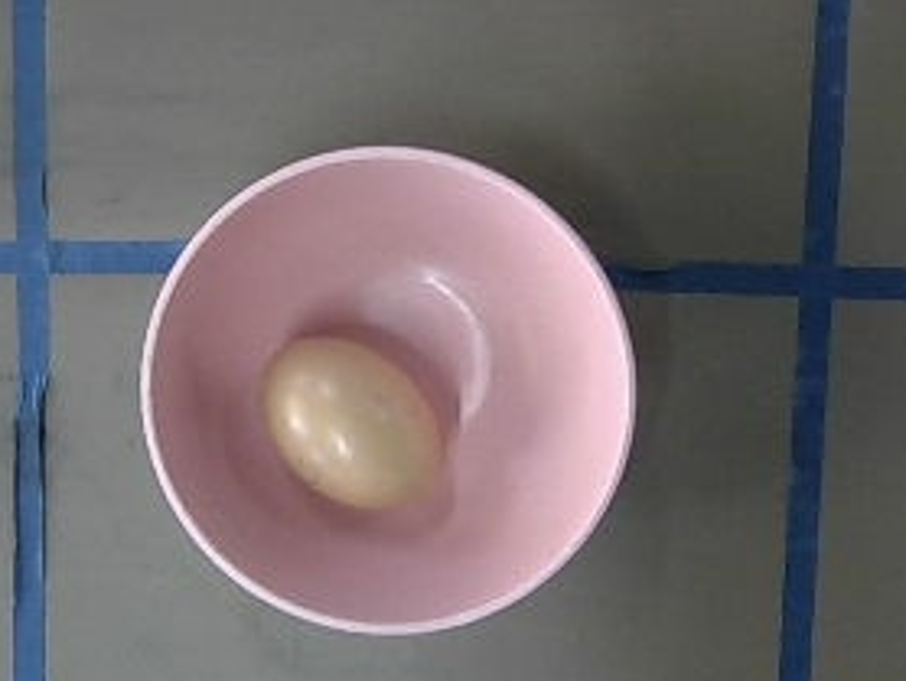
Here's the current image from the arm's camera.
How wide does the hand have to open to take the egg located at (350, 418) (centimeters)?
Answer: 5.9 cm
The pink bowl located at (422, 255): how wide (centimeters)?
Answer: 13.3 cm
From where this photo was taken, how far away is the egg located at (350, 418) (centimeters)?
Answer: 43.1 cm
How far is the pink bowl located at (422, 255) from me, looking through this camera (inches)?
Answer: 17.8 in
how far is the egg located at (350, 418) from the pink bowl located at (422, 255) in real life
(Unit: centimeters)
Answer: 5.5 cm
